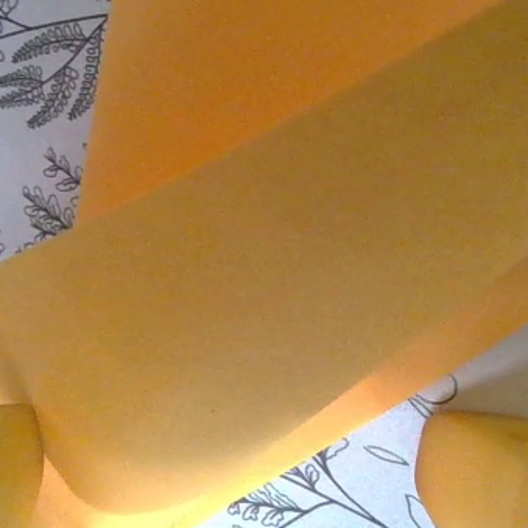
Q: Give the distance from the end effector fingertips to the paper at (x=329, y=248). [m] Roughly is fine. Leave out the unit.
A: 0.04
